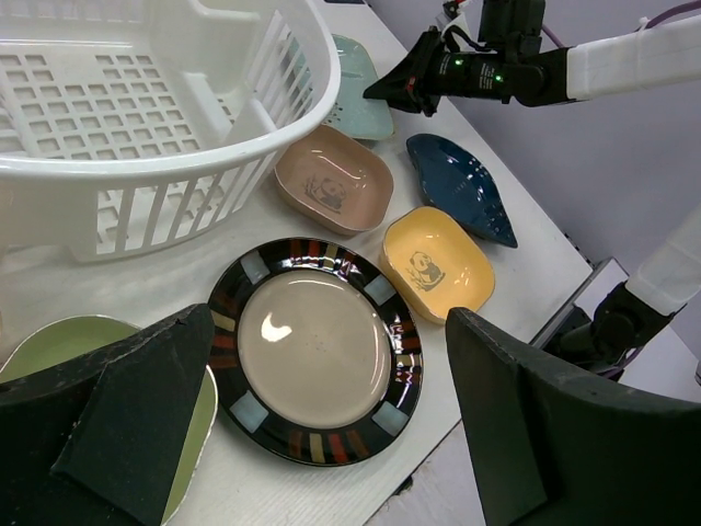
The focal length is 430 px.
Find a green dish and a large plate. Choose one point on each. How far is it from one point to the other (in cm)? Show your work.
Green dish: at (69, 339), depth ≈ 31.9 cm
Large plate: at (354, 443), depth ≈ 37.6 cm
Offset in the image plane ≈ 23.7 cm
Depth offset = 37.6 - 31.9 = 5.7 cm
Straight-line distance = sqrt(offset in the image plane^2 + depth offset^2) = sqrt(23.7^2 + 5.7^2) = 24.4 cm
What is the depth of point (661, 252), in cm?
45.0
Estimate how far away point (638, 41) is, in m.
0.41
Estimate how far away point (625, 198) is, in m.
0.71
